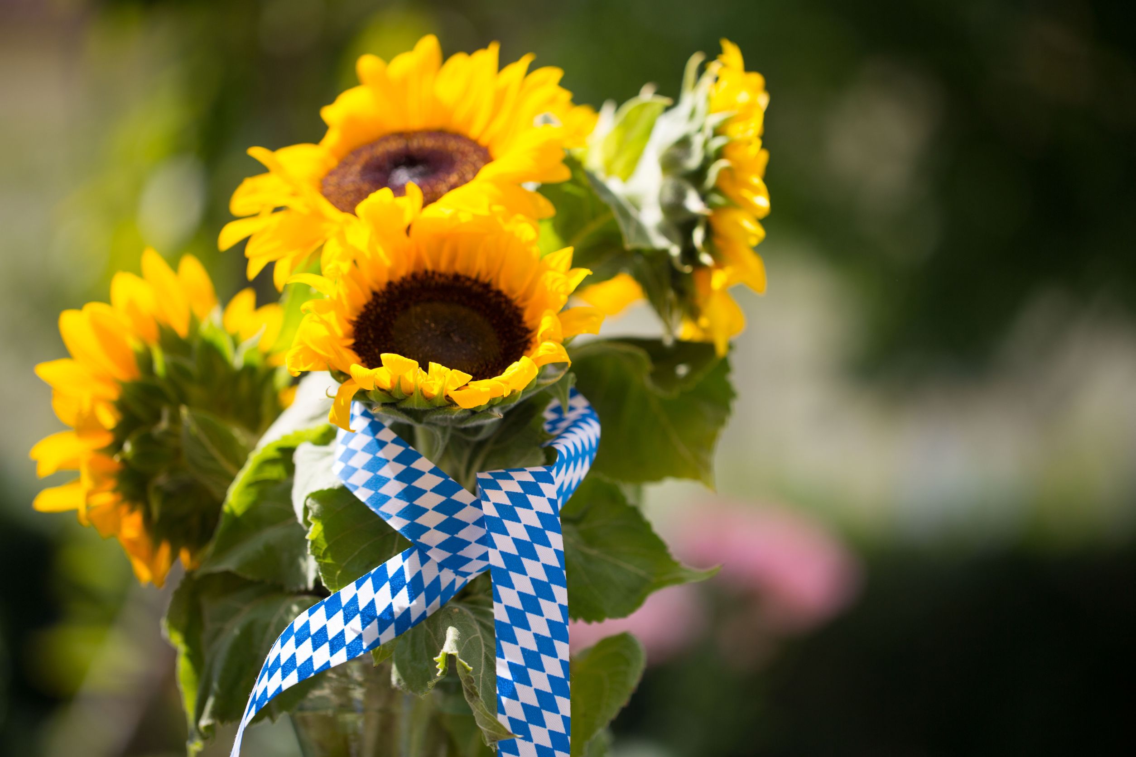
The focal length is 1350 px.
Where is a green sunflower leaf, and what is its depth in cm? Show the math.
Pixel: (227, 646)
Opposite edges: (195, 753), (241, 578)
Size in the image = sqrt((241 - 195)^2 + (753 - 578)^2) = 181 px
Real size ≈ 6.6 cm
Depth = focal length * real size / size in the image = 1350 * 6.6 / 181 = 49.2 cm
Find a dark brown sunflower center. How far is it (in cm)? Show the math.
Pixel: (443, 323)
Opposite edges: (354, 319), (529, 330)
Size in the image = sqrt((529 - 354)^2 + (330 - 319)^2) = 175 px
Real size ≈ 6.0 cm
Depth = focal length * real size / size in the image = 1350 * 6.0 / 175 = 46.3 cm
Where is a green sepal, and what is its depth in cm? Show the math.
Pixel: (625, 133)
Opposite edges: (598, 170), (653, 88)
Size in the image = sqrt((653 - 598)^2 + (170 - 88)^2) = 99 px
Real size ≈ 3.9 cm
Depth = focal length * real size / size in the image = 1350 * 3.9 / 99 = 53.2 cm
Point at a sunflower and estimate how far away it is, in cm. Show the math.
Pixel: (407, 148)
Opposite edges: (223, 229), (570, 93)
Size in the image = sqrt((570 - 223)^2 + (229 - 93)^2) = 373 px
Real size ≈ 13.7 cm
Depth = focal length * real size / size in the image = 1350 * 13.7 / 373 = 49.6 cm
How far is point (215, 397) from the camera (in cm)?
54.0
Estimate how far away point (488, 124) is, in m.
0.506
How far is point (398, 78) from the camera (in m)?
0.507
